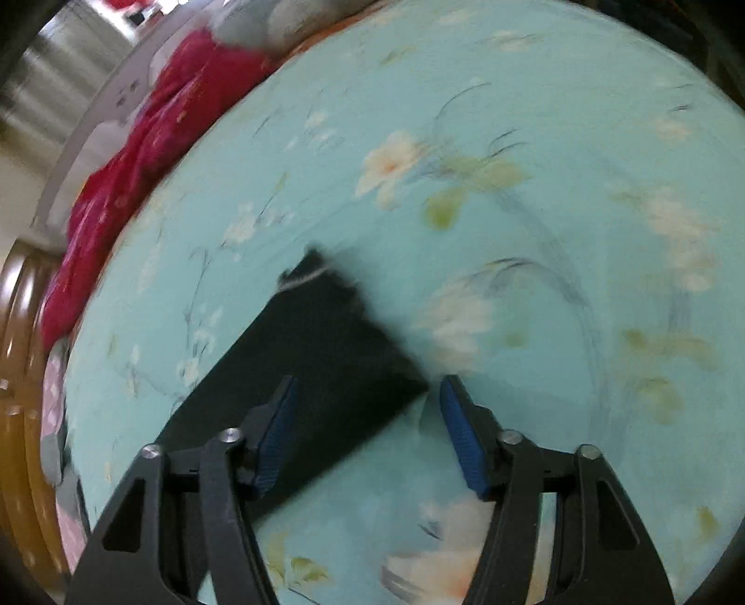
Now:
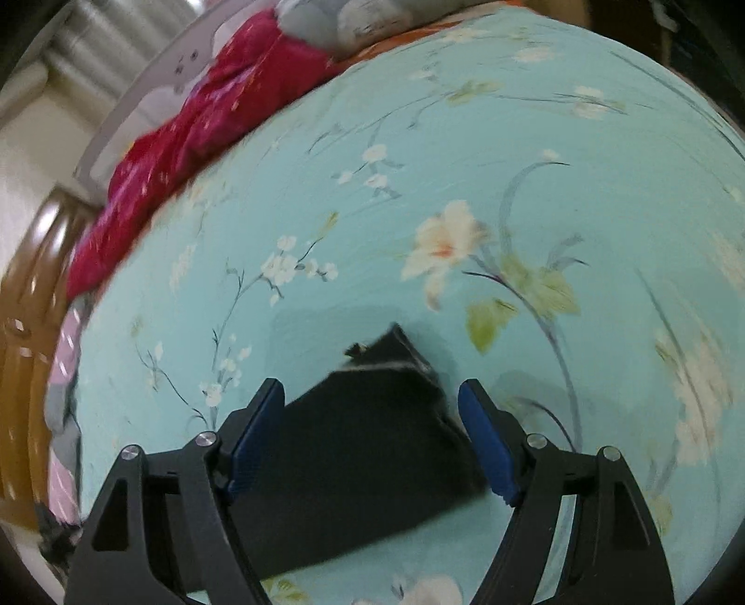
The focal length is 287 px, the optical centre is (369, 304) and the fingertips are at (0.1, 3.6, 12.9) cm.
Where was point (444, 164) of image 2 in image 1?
[380, 109]
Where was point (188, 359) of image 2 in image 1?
[163, 349]
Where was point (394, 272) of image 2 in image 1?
[347, 195]
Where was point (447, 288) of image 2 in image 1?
[399, 192]
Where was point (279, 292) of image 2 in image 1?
[241, 250]
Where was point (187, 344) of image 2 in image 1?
[160, 335]
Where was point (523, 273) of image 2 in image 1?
[467, 164]
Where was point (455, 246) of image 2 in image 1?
[400, 161]
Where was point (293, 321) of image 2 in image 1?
[258, 267]
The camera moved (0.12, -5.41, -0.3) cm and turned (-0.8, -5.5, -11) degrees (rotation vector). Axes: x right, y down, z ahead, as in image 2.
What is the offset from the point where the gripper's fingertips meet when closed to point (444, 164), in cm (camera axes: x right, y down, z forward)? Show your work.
Same point in image 1: (380, 109)
Lens distortion: too large to triangulate
Depth: about 20.4 cm
Right of the camera: about 6.0 cm
Down from the camera: about -11.2 cm
From the fingertips = (right, down, depth) - fingertips = (6.0, -11.2, 20.4) - (0.1, 3.6, 12.9) = (5.9, -14.8, 7.5) cm
Is that point where the fingertips would close? no
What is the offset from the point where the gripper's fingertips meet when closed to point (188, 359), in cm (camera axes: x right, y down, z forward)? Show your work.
Same point in image 1: (163, 349)
Lens distortion: too large to triangulate
Depth: about 25.0 cm
Right of the camera: about -18.8 cm
Down from the camera: about 5.7 cm
From the fingertips = (right, down, depth) - fingertips = (-18.8, 5.7, 25.0) - (0.1, 3.6, 12.9) = (-18.9, 2.1, 12.1) cm
Is that point where the fingertips would close? no
